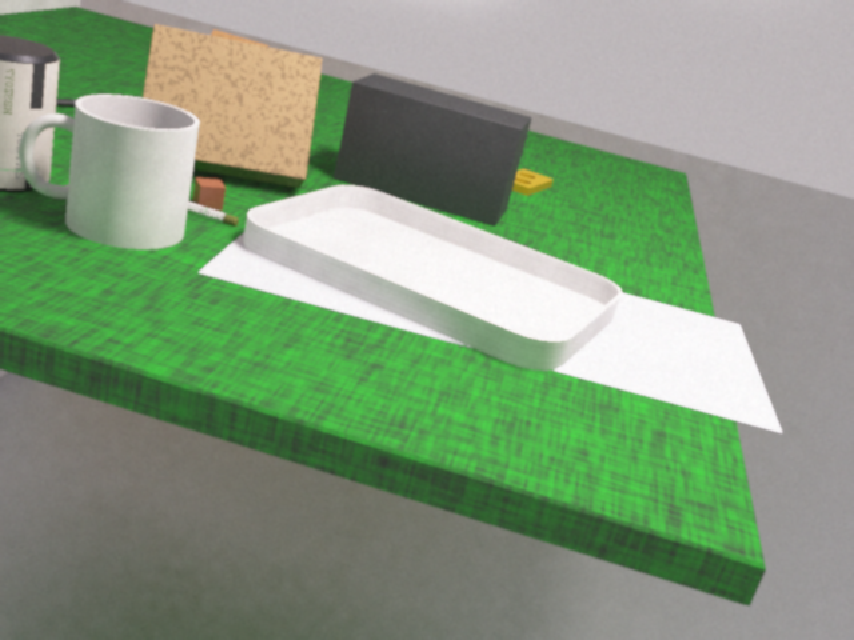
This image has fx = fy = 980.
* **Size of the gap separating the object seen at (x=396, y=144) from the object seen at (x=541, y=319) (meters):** 0.08 meters
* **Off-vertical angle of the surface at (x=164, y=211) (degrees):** 0 degrees
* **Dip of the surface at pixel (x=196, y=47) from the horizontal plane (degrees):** 61 degrees
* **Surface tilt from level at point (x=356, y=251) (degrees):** 0 degrees
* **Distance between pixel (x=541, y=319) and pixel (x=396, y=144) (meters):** 0.30 meters
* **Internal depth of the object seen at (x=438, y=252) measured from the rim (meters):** 0.02 meters
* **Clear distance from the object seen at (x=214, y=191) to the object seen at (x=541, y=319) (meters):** 0.05 meters
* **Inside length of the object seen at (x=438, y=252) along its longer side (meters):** 0.28 meters
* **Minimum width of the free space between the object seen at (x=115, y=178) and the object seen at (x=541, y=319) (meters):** 0.05 meters
